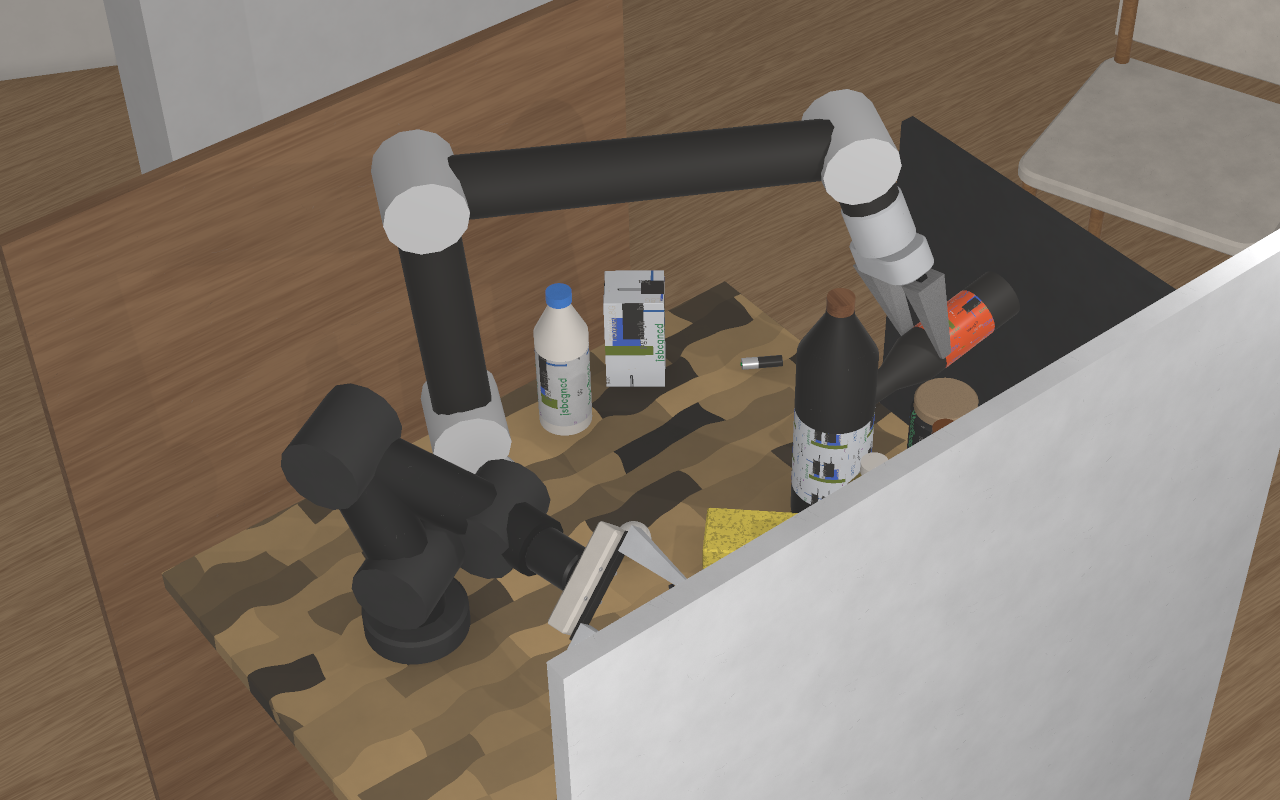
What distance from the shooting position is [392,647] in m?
2.247

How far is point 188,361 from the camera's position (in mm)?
2525

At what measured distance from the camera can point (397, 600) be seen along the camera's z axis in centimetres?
220.6

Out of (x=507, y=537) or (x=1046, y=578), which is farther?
(x=507, y=537)

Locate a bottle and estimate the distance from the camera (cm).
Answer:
[964, 331], 242.4 cm

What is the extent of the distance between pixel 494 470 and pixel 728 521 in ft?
0.898

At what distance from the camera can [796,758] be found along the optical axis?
1758 millimetres

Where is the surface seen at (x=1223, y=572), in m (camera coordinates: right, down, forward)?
(0.580, 0.171, 2.111)

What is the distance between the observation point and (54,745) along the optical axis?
333.5 cm

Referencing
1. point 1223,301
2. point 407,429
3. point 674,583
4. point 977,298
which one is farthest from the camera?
point 407,429

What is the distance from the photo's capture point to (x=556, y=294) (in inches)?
94.75

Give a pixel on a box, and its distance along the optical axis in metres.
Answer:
(634, 328), 2.516 metres

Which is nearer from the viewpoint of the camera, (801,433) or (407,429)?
(801,433)

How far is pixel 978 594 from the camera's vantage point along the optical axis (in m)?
1.803

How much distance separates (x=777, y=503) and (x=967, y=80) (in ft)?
7.888

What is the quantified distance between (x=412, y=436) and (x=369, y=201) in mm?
405

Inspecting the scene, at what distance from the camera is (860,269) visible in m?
2.391

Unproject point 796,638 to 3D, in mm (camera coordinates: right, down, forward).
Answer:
(122, 185, 1650)

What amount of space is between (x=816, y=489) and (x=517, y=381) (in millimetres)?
689
